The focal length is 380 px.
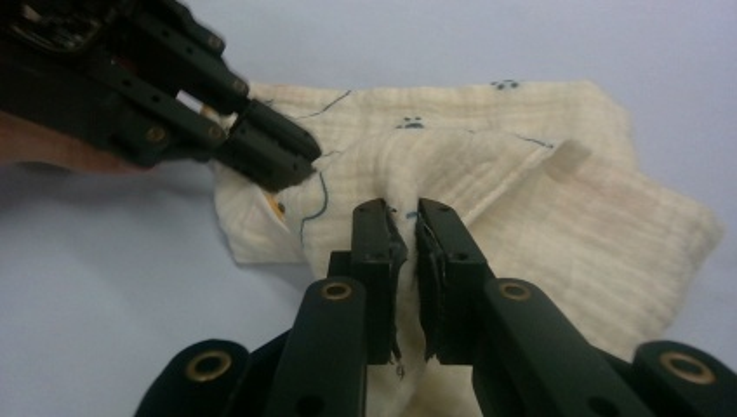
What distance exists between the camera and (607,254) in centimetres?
13.6

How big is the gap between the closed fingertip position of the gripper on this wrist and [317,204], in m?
0.038

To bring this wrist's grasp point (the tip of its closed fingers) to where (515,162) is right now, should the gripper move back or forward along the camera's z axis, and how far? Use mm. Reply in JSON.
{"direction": "forward", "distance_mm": 35}

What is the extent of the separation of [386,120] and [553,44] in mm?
125

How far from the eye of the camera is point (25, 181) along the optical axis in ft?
0.667

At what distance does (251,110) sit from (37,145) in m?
0.085

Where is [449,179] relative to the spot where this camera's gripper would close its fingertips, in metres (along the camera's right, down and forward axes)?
(0.023, -0.017, 0.033)

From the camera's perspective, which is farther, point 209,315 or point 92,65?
point 209,315

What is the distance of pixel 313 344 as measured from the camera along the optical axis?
5.6 cm

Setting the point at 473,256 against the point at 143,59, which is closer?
the point at 473,256

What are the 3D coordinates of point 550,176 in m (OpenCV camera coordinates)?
(0.078, -0.014, 0.161)

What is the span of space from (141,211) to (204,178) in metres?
0.034

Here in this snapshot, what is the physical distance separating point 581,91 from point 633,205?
6.6 cm

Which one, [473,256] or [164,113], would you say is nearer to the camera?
[473,256]

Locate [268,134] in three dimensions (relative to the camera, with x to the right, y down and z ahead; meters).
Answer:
(-0.045, -0.033, 0.170)

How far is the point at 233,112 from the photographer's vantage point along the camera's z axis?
17.3 centimetres

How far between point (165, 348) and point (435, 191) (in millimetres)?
128

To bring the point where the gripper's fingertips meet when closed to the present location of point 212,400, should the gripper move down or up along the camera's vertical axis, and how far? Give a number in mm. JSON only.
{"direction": "down", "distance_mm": 19}

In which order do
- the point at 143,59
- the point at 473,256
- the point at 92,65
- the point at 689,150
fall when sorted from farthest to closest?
the point at 689,150 → the point at 143,59 → the point at 92,65 → the point at 473,256

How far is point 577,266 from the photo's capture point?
13.2cm

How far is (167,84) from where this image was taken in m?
0.164

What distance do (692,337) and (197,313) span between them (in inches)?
7.89

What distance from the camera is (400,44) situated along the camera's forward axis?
24.5 cm

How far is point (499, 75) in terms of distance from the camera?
0.225 m

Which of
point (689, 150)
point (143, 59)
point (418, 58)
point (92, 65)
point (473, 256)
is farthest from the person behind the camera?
point (418, 58)

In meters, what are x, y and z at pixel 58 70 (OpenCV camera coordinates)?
(-0.098, -0.043, 0.118)

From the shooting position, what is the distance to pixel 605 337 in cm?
11.3
